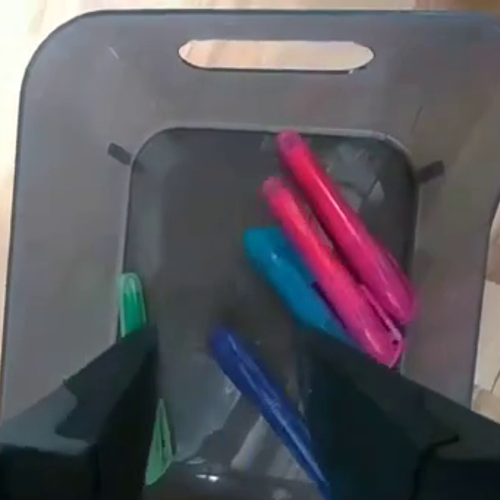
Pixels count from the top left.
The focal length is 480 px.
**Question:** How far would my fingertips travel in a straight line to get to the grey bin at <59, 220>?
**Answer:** 3.2 inches

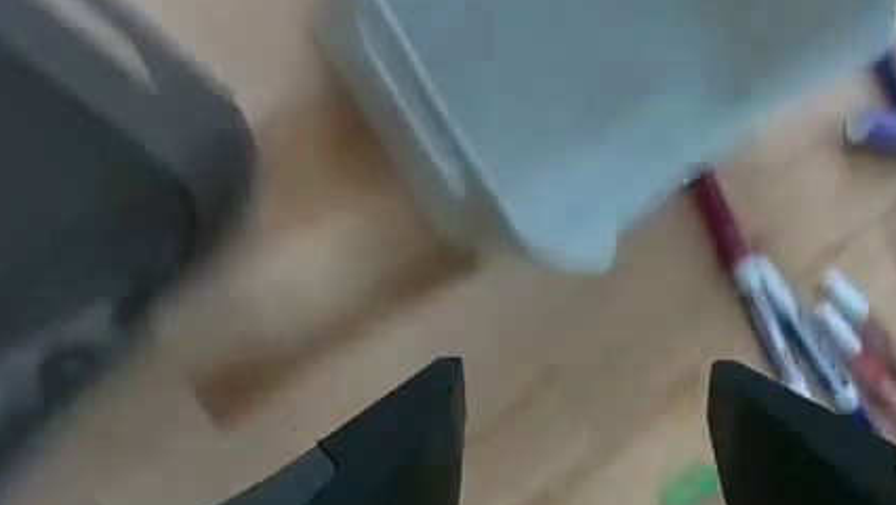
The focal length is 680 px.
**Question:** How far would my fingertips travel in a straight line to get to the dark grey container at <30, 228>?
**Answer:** 7.7 inches

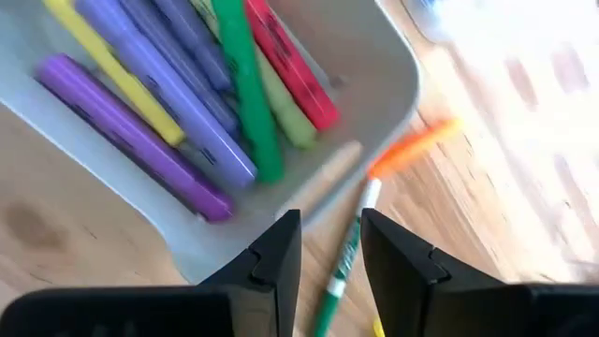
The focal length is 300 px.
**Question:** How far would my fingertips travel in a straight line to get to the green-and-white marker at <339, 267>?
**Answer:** 5.0 inches

